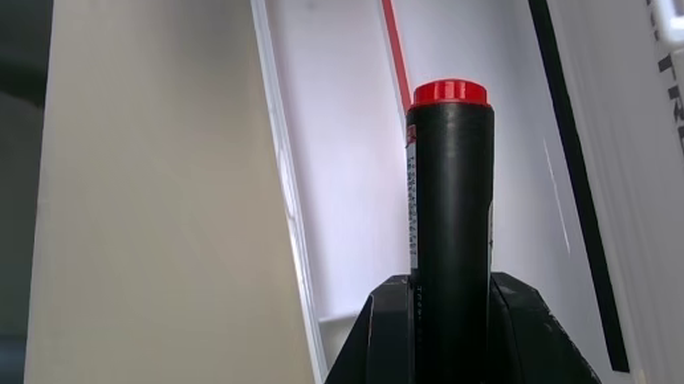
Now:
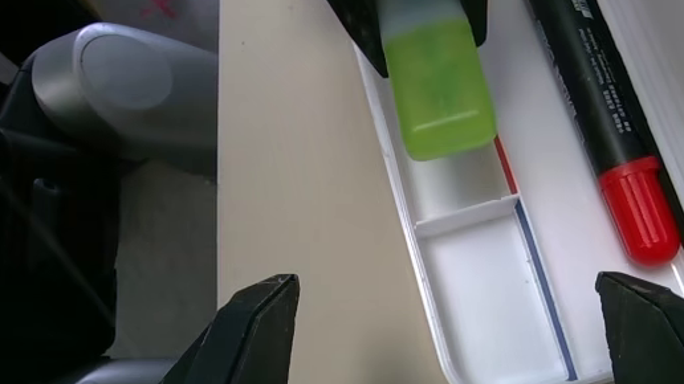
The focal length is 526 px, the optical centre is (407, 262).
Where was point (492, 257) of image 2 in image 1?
hidden
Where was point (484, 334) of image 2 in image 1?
out of view
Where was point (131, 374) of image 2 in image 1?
out of view
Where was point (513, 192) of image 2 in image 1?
hidden
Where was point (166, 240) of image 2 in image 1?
out of view
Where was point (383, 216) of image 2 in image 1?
[264, 291]
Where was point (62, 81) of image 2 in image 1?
out of view
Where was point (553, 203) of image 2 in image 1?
hidden
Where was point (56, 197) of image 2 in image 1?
out of view
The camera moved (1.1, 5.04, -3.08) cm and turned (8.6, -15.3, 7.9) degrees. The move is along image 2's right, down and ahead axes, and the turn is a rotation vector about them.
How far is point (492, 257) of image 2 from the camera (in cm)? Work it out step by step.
Same point in image 1: hidden, so can't triangulate
Depth ≈ 17.4 cm
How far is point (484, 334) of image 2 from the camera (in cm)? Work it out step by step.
Same point in image 1: out of view, so can't triangulate
Depth ≈ 16.8 cm
